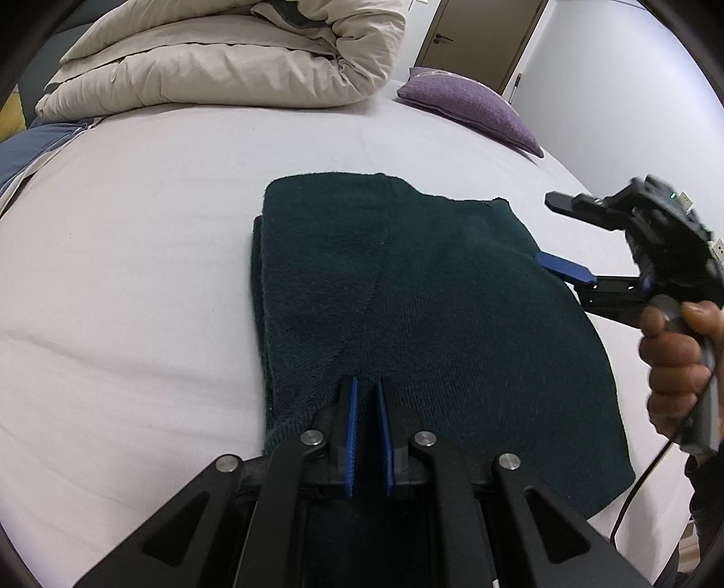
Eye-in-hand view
| estimated depth of the white bed seen at 135,294 | 13.1 cm. |
| pixel 256,272 z distance from camera | 15.9 cm. |
| further back: pixel 138,329 or pixel 350,140 | Pixel 350,140. |
| further back: pixel 484,488 or pixel 195,248 | Pixel 195,248. |
| pixel 354,368 observed depth | 12.6 cm. |
